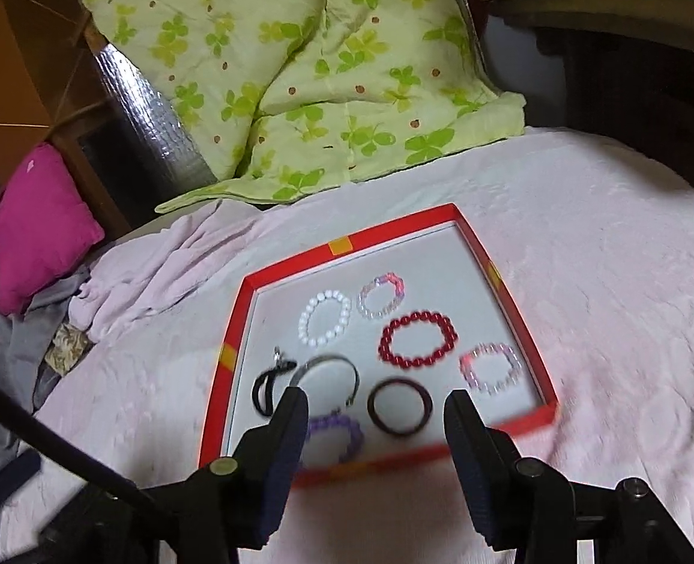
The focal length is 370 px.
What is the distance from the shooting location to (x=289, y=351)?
350 millimetres

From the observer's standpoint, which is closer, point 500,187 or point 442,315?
point 442,315

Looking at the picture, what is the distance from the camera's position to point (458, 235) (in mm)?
387

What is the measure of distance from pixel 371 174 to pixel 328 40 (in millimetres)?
404

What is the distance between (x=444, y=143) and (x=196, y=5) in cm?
71.5

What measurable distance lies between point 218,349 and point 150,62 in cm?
84.1

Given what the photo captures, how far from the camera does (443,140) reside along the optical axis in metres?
0.58

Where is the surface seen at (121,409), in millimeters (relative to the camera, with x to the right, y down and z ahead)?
(-297, 161, 394)

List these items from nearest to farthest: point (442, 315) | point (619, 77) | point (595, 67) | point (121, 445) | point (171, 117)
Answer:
1. point (442, 315)
2. point (121, 445)
3. point (619, 77)
4. point (595, 67)
5. point (171, 117)

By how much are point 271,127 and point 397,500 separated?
81.4 centimetres

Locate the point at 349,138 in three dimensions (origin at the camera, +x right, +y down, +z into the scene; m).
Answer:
(0.001, -0.296, 0.722)

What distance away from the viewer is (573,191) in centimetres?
38.3

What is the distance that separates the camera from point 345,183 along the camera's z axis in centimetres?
62.0

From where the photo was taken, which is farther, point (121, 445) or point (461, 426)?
point (121, 445)

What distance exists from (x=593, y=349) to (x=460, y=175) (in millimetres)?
355

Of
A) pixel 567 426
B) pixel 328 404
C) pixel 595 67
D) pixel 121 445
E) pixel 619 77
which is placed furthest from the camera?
pixel 595 67

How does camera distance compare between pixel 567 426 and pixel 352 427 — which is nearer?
pixel 567 426

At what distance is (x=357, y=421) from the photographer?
0.860 ft

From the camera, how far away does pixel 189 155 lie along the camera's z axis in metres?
0.96

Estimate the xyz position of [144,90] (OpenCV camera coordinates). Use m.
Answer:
(-0.598, -0.561, 0.852)

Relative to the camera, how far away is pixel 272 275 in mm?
444

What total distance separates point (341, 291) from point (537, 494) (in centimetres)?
33.5

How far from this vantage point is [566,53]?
71.0 cm
